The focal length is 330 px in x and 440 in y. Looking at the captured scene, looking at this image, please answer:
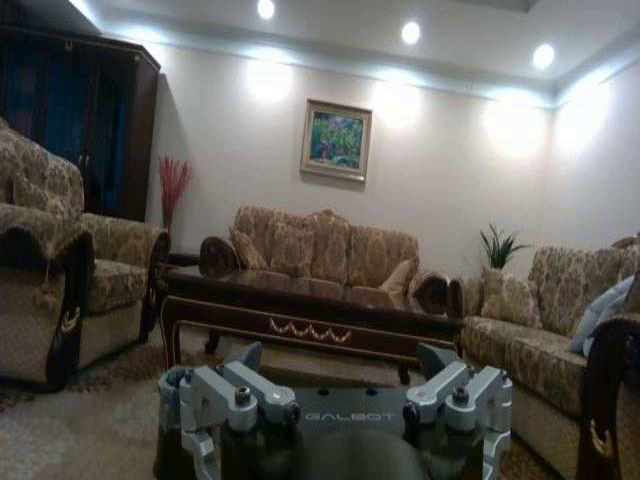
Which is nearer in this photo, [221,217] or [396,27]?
[396,27]

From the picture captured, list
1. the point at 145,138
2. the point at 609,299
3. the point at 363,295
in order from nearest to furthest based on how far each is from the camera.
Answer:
the point at 609,299, the point at 363,295, the point at 145,138

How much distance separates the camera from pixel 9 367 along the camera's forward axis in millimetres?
1544

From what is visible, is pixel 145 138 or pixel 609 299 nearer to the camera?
pixel 609 299

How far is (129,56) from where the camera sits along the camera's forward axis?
341.0 cm

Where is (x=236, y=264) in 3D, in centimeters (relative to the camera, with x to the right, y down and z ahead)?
(-79.8, 13.2, 296.3)

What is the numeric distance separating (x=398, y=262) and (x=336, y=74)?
1834 millimetres

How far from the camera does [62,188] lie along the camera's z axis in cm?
225.7

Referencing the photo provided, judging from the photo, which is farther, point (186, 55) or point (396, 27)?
point (186, 55)

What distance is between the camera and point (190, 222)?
380.6 centimetres

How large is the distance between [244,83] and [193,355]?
255.0 cm

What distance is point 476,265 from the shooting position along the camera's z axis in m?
3.810

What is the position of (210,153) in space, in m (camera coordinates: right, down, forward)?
(-1.344, -0.817, 3.835)

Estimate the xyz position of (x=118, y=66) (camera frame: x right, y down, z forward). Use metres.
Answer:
(-2.196, -1.433, 3.437)

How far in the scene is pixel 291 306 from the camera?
1780 millimetres

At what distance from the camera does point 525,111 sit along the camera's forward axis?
152.01 inches

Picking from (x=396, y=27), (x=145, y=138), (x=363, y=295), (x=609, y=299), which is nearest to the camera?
(x=609, y=299)

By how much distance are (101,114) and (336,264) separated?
9.243 ft

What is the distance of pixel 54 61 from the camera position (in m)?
3.445

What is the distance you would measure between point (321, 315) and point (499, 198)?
302.3cm

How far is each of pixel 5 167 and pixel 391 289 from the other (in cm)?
288.2

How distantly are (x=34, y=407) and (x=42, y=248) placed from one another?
551mm

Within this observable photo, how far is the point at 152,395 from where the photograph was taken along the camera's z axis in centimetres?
172.4
